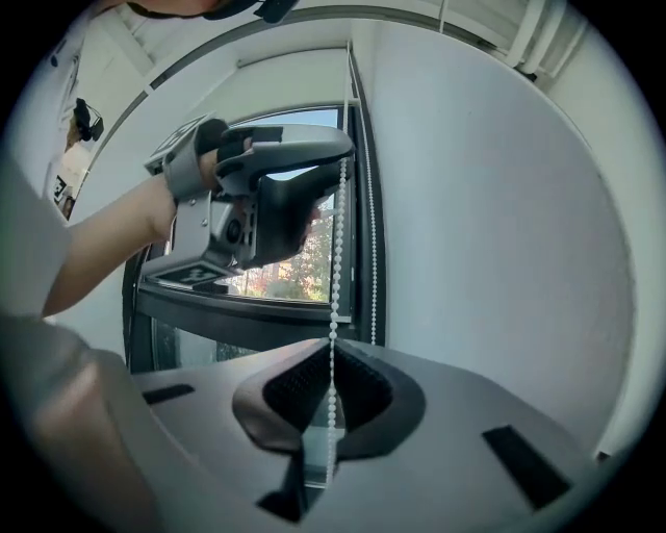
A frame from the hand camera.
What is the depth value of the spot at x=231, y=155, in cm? 9.4cm
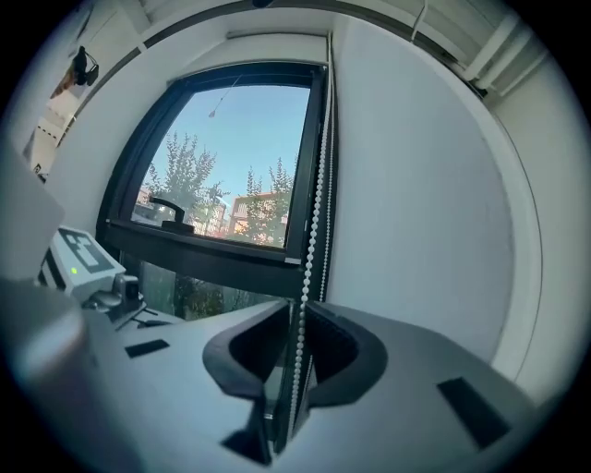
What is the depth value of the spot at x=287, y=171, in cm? 34.0cm
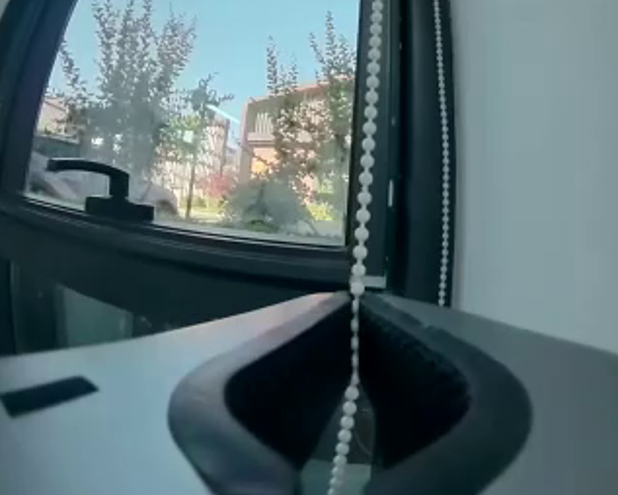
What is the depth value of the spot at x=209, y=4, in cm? 29.5cm
